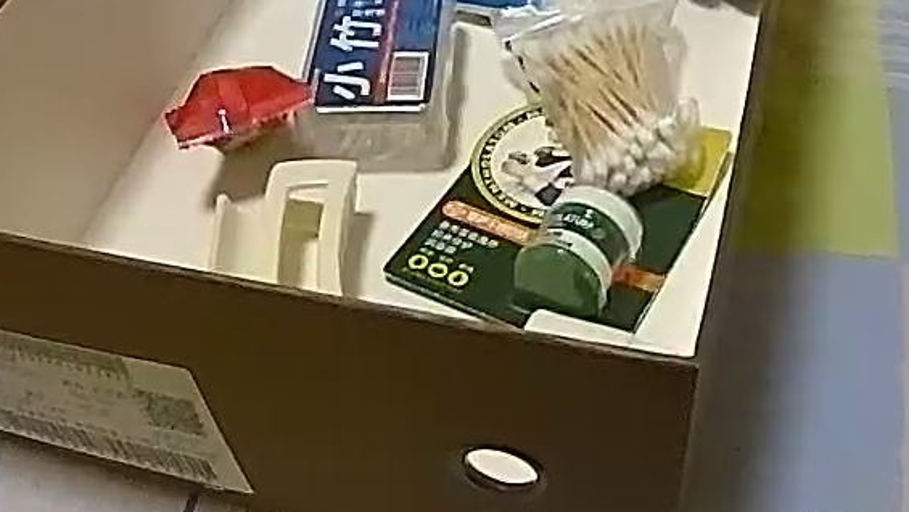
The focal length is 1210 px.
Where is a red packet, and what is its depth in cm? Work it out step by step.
Pixel: (235, 108)
Edge pixels: (172, 135), (291, 75)
Apparent span = √((291 - 172)² + (135 - 75)²) = 133 px
Real span ≈ 5.0 cm
Distance = focal length · real span / apparent span = 1210 · 5.0 / 133 = 45.5 cm
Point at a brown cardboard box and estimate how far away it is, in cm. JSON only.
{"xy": [272, 395], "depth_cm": 30.1}
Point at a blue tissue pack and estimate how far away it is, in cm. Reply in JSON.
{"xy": [380, 41], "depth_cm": 45.8}
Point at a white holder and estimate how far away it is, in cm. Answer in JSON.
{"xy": [296, 218], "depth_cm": 41.6}
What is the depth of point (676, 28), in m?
0.486
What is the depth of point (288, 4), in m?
0.531
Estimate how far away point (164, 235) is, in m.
0.446
